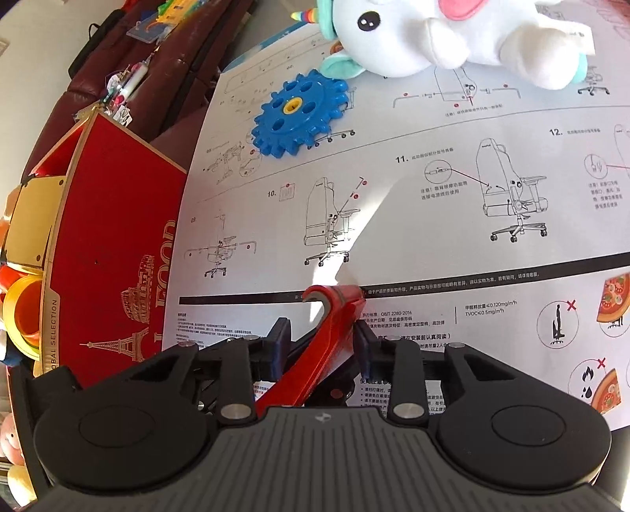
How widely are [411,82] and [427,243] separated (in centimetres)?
15.8

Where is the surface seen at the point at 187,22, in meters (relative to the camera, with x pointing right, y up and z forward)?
(-0.838, 1.420, 1.232)

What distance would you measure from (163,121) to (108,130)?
106.6 cm

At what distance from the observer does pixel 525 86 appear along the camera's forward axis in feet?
0.572

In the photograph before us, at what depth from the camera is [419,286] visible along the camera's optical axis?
0.618 ft

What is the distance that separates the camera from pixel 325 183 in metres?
0.252

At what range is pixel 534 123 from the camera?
0.546 feet

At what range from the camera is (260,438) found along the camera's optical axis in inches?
1.91

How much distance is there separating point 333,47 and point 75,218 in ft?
1.156

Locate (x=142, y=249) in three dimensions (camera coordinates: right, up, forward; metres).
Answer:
(-0.214, 0.006, 0.301)

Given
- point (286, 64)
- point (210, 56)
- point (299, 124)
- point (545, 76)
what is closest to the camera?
point (545, 76)

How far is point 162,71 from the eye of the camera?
108.9cm

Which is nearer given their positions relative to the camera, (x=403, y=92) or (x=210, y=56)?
(x=403, y=92)

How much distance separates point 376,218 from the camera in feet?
0.716

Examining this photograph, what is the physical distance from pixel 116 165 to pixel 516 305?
38.9 cm

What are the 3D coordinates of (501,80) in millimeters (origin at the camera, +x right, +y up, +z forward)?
(153, 150, 187)

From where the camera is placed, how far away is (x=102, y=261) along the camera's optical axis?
242mm

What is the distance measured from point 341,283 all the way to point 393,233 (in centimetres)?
5.3

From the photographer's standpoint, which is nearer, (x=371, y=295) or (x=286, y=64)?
(x=371, y=295)

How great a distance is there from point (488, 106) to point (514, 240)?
11.5cm

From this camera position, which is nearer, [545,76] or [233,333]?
[545,76]

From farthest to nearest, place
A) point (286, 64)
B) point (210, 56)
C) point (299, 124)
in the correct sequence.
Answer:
point (210, 56) > point (286, 64) > point (299, 124)

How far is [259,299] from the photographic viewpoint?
0.841 ft
